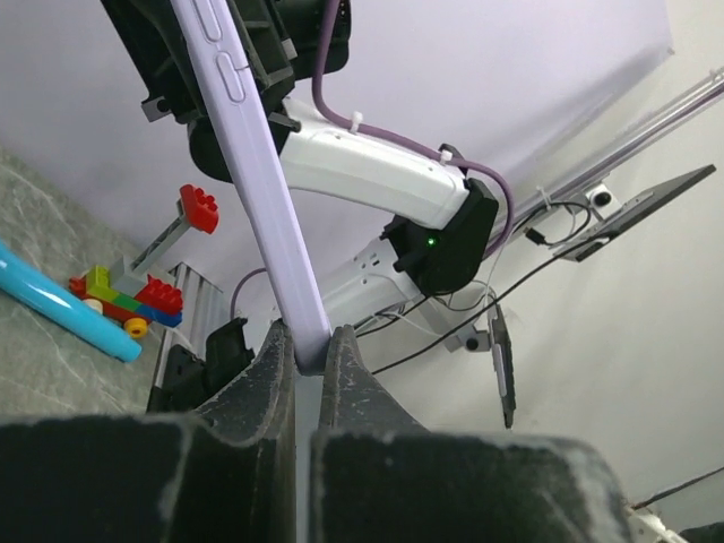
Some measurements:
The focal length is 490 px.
real distance the spot at (334, 93) to the spot at (684, 87): 657 mm
the spot at (244, 231) minus the spot at (31, 136) depth: 166 mm
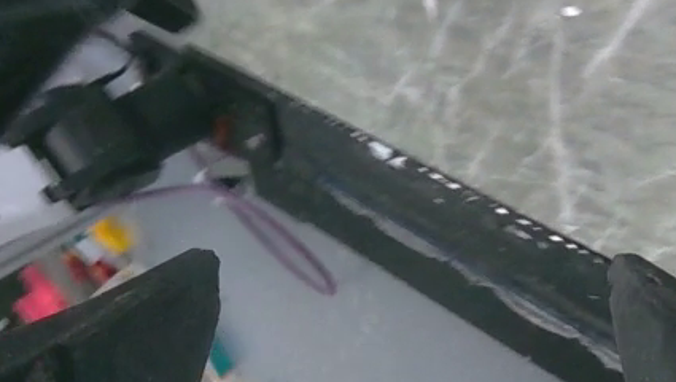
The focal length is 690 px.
real distance the spot at (299, 209) to the spot at (66, 215): 175 mm
the spot at (80, 183) minus the spot at (368, 78) depth: 76 mm
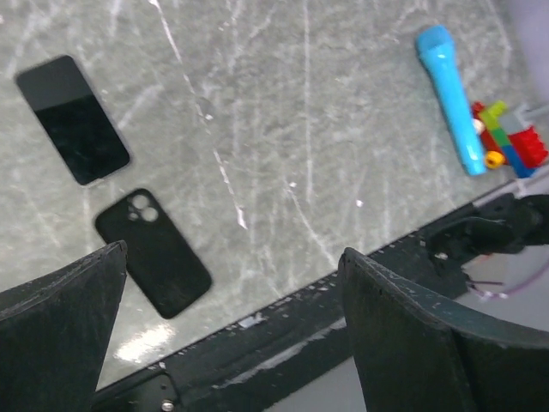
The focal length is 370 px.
real distance the spot at (167, 64) to the spot at (146, 178): 147 mm
the spot at (476, 245) minus the spot at (136, 188) depth: 153 mm
